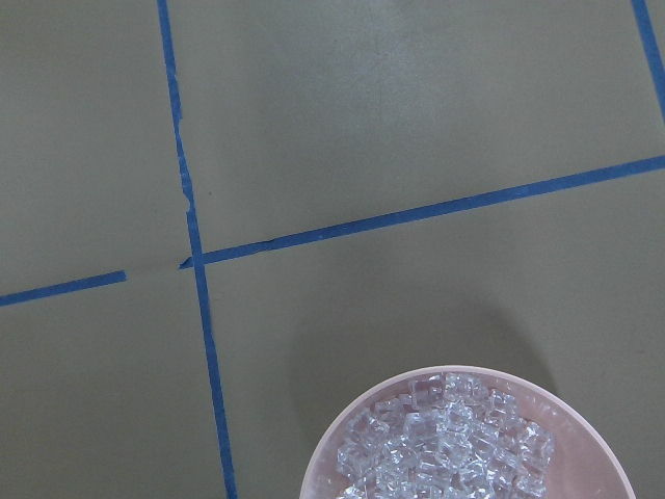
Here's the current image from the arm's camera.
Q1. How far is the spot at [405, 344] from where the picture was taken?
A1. 39.8 cm

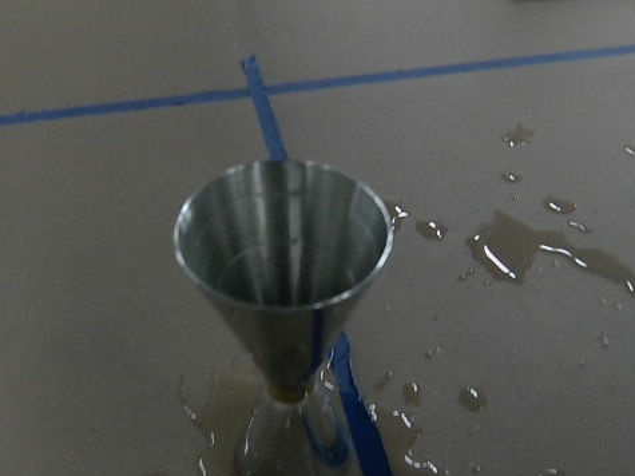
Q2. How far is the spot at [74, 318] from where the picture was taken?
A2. 26.3 cm

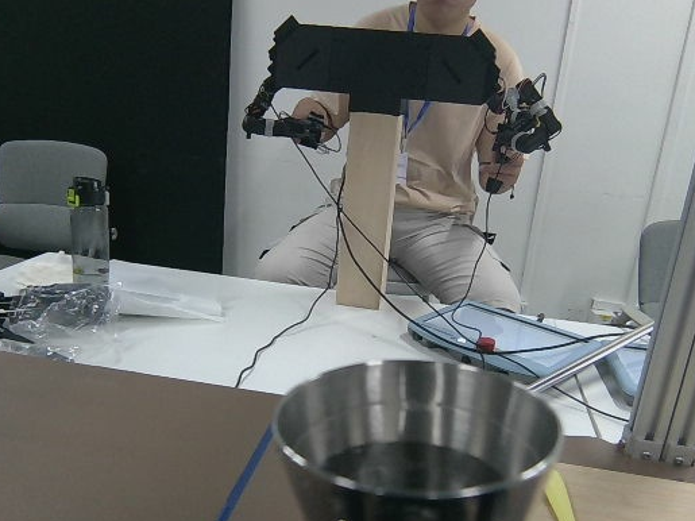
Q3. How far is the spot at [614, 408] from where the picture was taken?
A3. 96.6 cm

